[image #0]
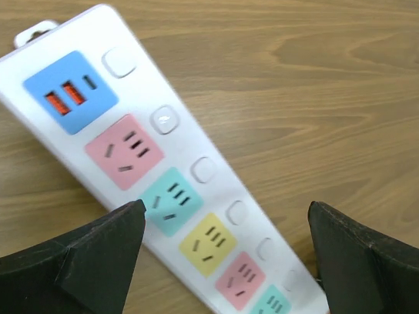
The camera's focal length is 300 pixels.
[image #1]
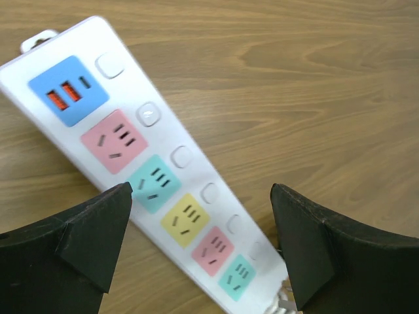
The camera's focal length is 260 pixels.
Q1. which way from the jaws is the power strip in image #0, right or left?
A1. left

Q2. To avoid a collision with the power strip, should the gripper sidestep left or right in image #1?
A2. right

